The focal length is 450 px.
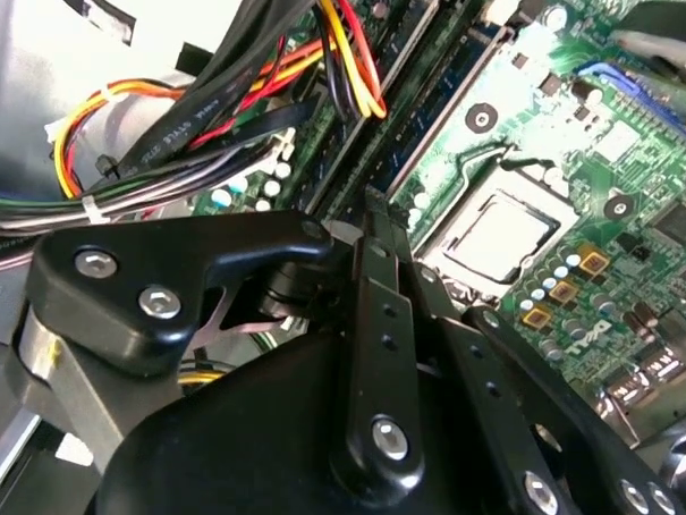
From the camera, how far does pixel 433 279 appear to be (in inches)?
5.02

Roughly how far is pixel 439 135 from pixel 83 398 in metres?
0.140

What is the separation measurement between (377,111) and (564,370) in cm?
20.4

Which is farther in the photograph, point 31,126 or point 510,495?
point 31,126

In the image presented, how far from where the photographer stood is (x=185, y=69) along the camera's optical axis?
4.51 inches

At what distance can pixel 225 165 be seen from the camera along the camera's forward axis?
127 mm

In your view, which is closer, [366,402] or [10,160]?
[366,402]

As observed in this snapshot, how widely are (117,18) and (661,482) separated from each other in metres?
0.152

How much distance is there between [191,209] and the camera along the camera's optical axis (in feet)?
0.646

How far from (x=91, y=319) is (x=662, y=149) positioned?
0.200 m

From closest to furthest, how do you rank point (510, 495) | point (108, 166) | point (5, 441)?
point (510, 495) < point (108, 166) < point (5, 441)

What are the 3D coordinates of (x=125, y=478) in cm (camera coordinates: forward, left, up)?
(5.1, 2.5, -2.5)

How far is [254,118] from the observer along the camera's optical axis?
0.120 m

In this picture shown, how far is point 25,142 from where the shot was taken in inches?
7.49

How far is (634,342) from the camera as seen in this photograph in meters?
0.231

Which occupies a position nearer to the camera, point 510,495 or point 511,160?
point 510,495

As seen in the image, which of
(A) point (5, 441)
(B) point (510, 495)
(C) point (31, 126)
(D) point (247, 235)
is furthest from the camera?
(C) point (31, 126)

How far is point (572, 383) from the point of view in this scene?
248mm

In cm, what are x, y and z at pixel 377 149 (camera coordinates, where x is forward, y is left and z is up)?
(16.7, -1.3, 4.0)

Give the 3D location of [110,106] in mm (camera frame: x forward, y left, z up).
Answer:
(177, 93, 60)

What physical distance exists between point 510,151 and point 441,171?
2.7 centimetres

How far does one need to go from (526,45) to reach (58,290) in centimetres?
15.5

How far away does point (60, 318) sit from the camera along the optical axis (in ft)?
0.221
